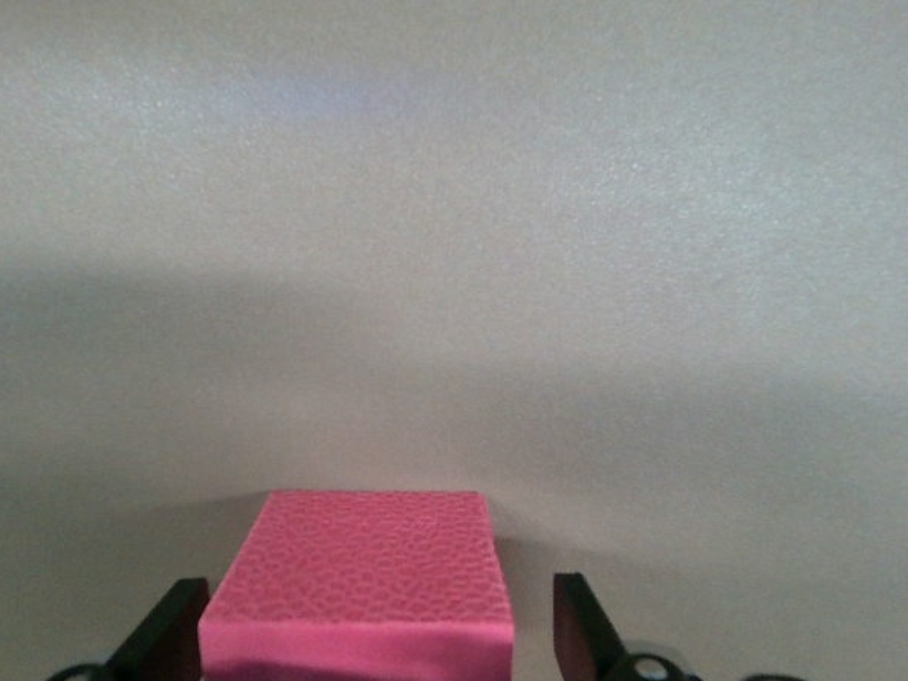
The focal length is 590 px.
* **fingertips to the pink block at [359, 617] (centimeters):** 5.3
